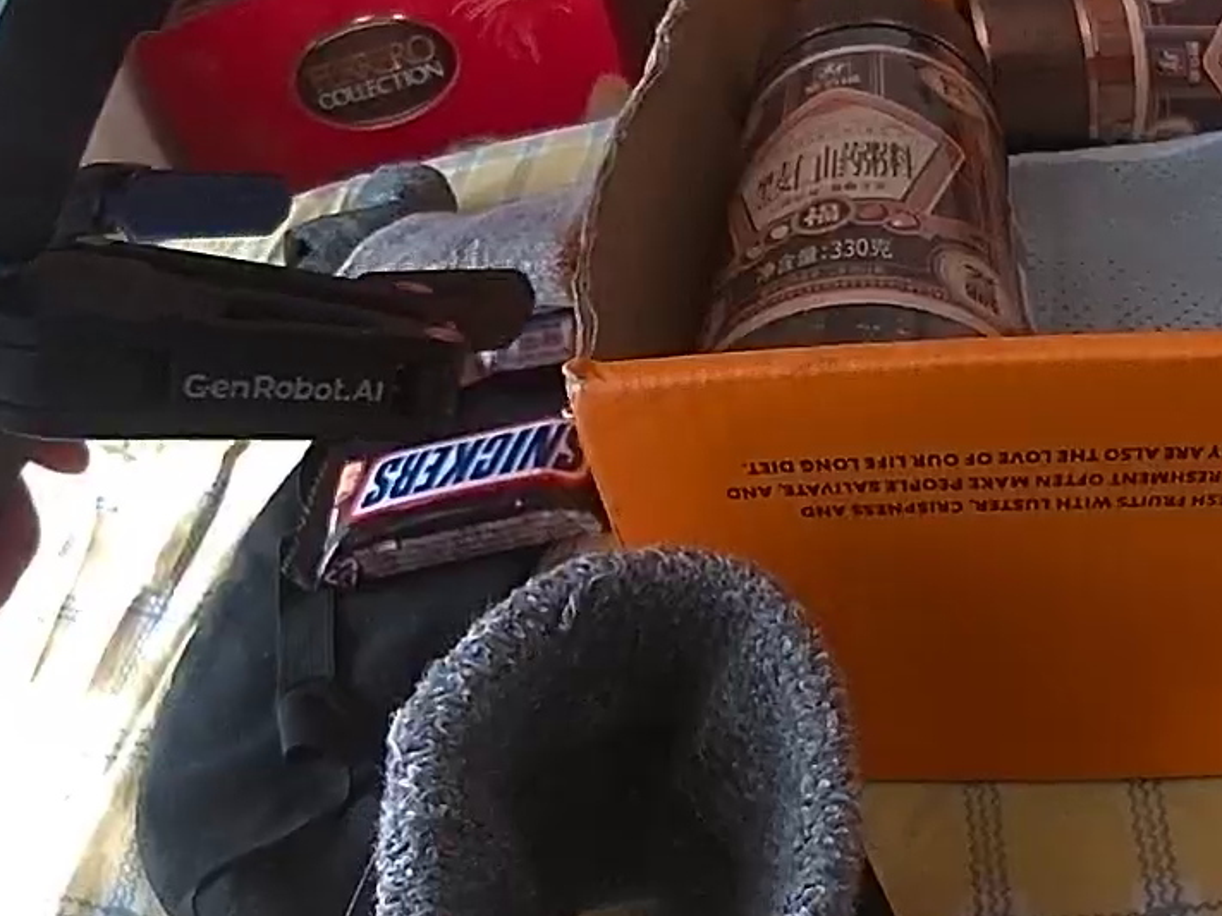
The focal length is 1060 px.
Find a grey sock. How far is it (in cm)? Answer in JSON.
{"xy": [641, 727], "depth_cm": 11.6}
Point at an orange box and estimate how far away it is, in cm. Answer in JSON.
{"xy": [1061, 555], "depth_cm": 12.7}
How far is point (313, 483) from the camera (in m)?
0.262
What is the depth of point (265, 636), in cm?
23.8
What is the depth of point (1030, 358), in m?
0.107
